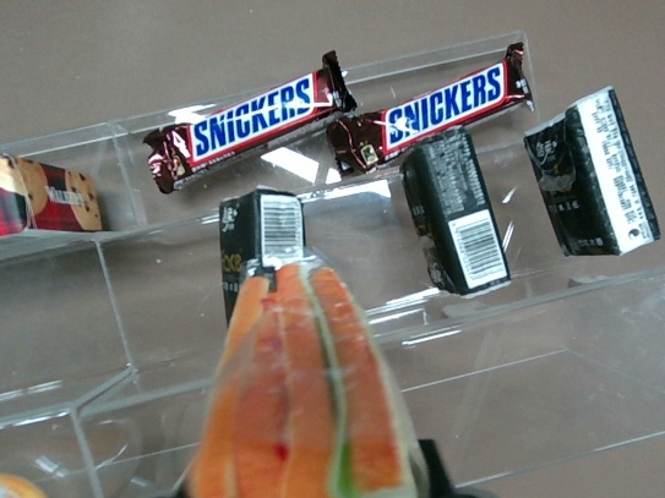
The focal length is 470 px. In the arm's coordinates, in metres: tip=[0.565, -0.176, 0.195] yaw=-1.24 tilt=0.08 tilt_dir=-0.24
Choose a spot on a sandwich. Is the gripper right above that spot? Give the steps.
Sandwich: at (304, 417)
Spot straight below the gripper: (327, 456)
Offset right in the picture ~ -0.005 m
Offset up in the picture ~ 0.024 m
Picture right, in the arm's axes = (cos(yaw), sin(yaw)) = (cos(-1.24), sin(-1.24)) = (0.325, -0.946)
Picture up, in the arm's axes = (-sin(yaw), cos(yaw)) = (0.946, 0.325)
Move = offset right * picture right + offset up * picture up = -0.005 * (0.325, -0.946) + 0.024 * (0.946, 0.325) = (0.021, 0.013) m
Goal = tip + move = (0.565, -0.176) + (0.021, 0.013) = (0.586, -0.163) m
Distance to move = sqrt(0.021**2 + 0.013**2) = 0.025 m
Lined up (within 0.02 m)? 0.025 >= 0.02, so no
